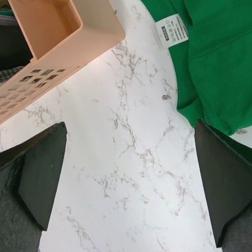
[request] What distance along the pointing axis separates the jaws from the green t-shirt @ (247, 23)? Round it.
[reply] roughly 13 cm
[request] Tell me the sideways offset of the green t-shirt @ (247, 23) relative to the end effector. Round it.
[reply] 11 cm to the right
